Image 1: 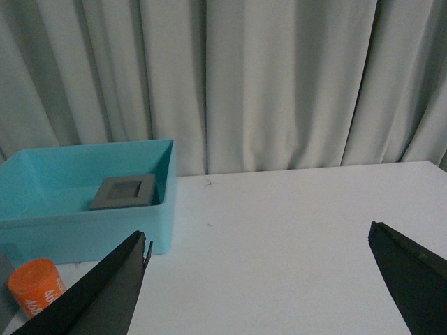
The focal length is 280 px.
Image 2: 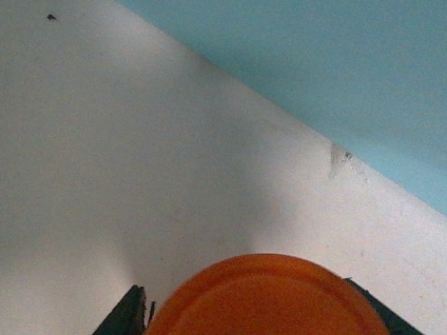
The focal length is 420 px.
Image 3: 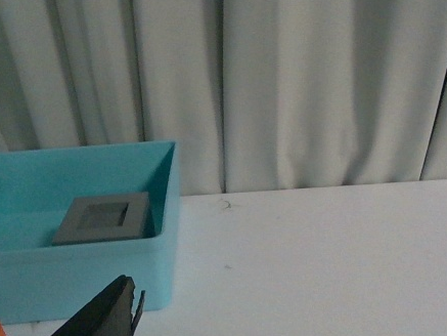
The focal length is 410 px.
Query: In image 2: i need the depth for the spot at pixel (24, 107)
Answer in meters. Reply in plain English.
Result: The camera is 0.149 meters from the spot at pixel (24, 107).
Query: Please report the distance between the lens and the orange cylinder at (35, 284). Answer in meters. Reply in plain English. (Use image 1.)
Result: Roughly 0.301 meters.
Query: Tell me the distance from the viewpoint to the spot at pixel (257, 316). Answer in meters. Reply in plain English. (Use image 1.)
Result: 0.348 meters.
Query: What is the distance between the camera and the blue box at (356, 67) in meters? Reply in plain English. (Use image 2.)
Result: 0.117 meters.
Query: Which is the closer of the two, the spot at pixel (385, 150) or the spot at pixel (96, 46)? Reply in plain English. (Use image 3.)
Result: The spot at pixel (96, 46) is closest.
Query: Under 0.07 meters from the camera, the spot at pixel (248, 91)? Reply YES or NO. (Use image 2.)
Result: NO.
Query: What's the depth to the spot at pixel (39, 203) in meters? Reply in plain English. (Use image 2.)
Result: 0.141 meters or so.
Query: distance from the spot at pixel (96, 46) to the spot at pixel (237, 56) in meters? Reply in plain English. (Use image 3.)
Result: Around 0.175 meters, point to point.
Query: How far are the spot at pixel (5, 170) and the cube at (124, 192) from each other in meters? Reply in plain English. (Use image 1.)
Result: About 0.243 meters apart.
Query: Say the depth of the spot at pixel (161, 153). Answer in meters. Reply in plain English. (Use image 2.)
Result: Roughly 0.152 meters from the viewpoint.
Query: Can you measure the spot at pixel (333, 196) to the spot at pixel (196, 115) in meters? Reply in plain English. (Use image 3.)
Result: Roughly 0.238 meters in a straight line.
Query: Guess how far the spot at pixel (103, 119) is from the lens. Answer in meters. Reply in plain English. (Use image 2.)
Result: That's 0.152 meters.
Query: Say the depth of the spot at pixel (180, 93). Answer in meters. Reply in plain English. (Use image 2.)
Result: Approximately 0.159 meters.
